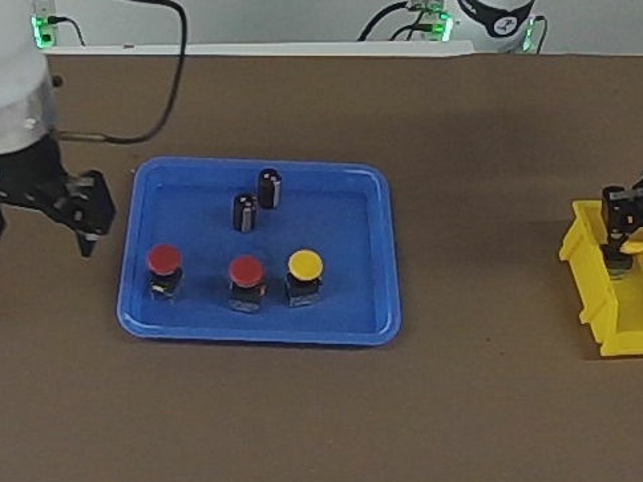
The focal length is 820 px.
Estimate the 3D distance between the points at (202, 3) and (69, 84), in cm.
82.5
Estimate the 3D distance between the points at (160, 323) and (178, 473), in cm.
17.4
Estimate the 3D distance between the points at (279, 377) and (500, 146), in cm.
47.0
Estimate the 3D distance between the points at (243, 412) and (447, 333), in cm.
26.4
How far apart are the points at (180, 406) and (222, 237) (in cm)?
23.3
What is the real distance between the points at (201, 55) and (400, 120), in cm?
31.7
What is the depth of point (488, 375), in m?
0.946
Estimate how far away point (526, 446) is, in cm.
89.8
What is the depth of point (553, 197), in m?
1.091
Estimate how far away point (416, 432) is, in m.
0.906
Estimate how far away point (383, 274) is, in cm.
100.1
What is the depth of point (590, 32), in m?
2.075
